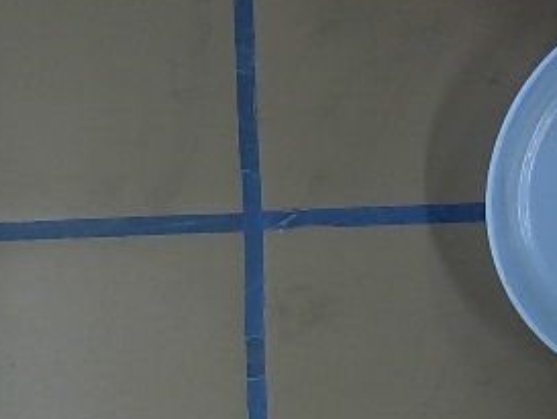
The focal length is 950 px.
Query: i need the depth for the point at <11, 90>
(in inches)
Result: About 19.2in from the camera.
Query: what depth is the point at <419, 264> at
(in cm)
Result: Depth: 50.6cm.
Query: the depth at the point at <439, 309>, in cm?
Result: 50.8cm or so.
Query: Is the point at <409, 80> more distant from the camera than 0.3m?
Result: yes
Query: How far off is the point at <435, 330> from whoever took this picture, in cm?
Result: 50.9cm from the camera.
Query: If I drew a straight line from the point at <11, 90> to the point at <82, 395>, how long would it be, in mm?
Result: approx 166mm
